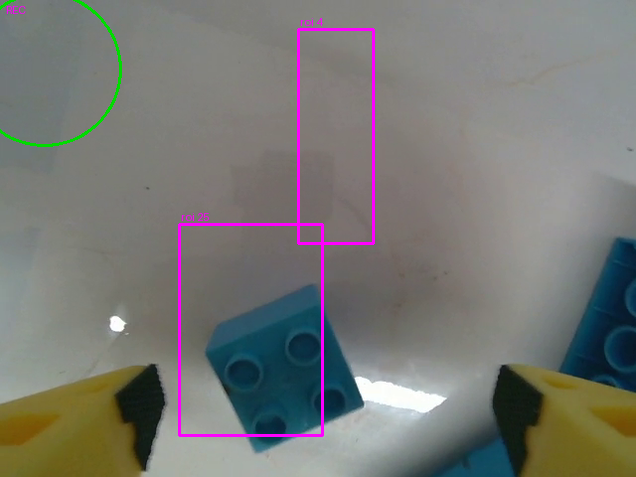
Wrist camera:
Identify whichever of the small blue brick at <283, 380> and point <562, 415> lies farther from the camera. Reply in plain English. The small blue brick at <283, 380> is further.
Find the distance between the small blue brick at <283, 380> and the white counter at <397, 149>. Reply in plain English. Just about 7.1 cm.
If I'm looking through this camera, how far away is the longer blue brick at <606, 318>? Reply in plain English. Maybe 11.8 cm.
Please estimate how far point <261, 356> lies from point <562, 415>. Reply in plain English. The distance is about 6.4 cm.
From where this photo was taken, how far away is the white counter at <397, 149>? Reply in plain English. Around 11.3 cm.
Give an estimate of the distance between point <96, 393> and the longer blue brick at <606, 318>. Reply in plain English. It comes to 13.8 cm.
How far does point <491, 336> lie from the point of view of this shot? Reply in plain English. It's about 12.4 cm away.
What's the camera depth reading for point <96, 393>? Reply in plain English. It's roughly 7.6 cm from the lens.
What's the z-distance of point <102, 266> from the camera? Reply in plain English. Around 11.0 cm.
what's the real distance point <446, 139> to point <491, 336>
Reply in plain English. Approximately 6.4 cm.
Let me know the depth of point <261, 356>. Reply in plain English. It's roughly 9.7 cm from the lens.
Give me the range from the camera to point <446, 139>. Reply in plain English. Its depth is about 11.4 cm.
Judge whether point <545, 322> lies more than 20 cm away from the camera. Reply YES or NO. NO.
